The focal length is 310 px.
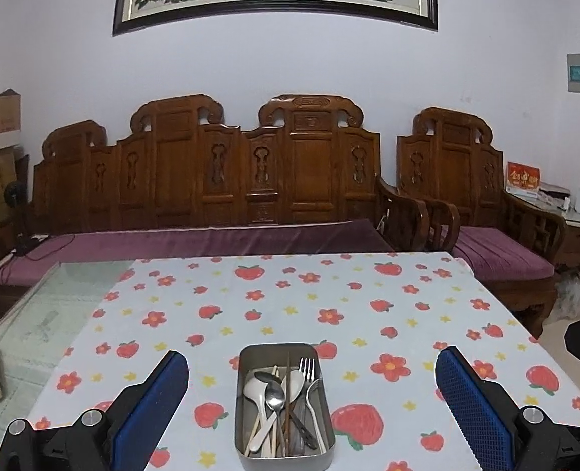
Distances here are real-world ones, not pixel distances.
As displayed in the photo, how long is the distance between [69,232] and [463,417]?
199.7cm

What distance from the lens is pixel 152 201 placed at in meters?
1.508

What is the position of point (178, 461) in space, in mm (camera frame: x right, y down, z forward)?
(-157, 295, 310)

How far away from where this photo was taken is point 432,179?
1.525 metres

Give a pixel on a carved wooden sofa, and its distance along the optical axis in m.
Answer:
(213, 184), 1.509 m

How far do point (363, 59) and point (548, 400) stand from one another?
1.619m

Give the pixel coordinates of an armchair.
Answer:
(464, 174)

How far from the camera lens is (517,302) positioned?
1051mm

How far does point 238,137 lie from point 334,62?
63.1cm

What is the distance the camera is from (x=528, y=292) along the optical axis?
3.411 ft

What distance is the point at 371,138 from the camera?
4.908ft

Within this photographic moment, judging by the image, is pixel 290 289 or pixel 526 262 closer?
pixel 290 289

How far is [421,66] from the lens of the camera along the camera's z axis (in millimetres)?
1404

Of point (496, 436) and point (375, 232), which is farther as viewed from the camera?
point (375, 232)

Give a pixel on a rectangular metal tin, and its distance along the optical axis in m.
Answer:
(286, 466), 0.286 m

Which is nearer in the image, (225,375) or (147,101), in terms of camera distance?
(225,375)

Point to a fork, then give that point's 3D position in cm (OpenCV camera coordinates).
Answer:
[308, 375], at (2.8, 22.2, 45.3)

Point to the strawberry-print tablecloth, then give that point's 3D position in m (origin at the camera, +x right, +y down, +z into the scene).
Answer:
(364, 305), at (0.166, 0.157, 0.665)

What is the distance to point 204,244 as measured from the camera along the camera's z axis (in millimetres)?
1296

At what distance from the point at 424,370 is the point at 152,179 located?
1507mm

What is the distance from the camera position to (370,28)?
134.2cm

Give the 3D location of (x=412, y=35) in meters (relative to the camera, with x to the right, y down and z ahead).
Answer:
(0.638, -1.123, 1.344)

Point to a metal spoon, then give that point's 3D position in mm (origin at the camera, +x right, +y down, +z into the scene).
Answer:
(274,398), at (-25, 233, 400)
